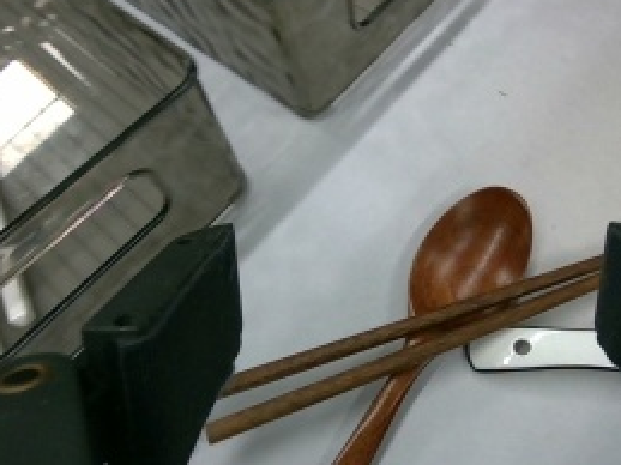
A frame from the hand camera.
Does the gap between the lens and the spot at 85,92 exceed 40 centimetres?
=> No
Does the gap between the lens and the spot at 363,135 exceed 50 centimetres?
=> No
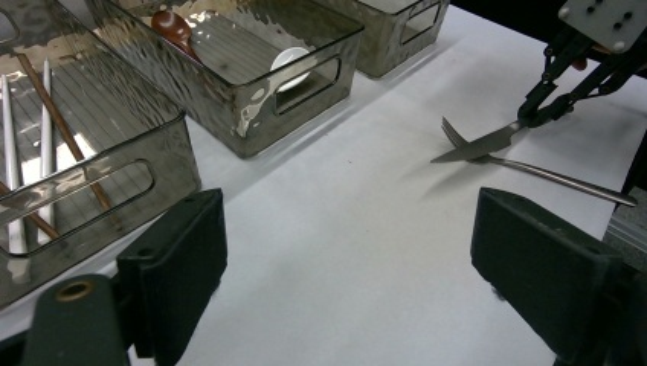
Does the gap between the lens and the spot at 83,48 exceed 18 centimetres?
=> Yes
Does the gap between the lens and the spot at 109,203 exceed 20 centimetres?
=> Yes
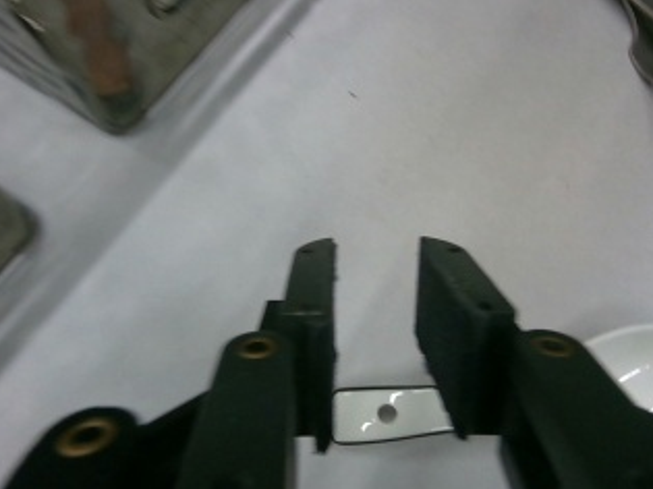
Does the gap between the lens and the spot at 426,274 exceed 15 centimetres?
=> No
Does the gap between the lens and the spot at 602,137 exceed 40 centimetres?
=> No
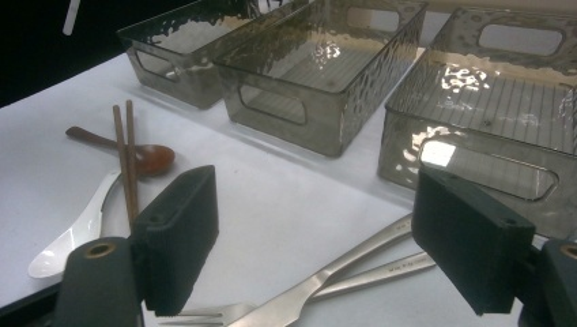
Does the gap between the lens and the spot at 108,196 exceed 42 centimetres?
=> No
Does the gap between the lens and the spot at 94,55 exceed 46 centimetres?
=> Yes
